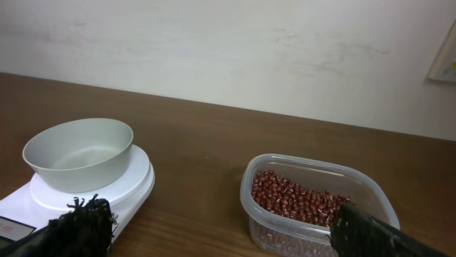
Question: To tow the white scale at (33,205) toward the nearer side edge of the picture, do you pull it right?
Answer: No.

Question: Which side of the image, left or right, is farther from the bowl at (76,153)?
Answer: Right.

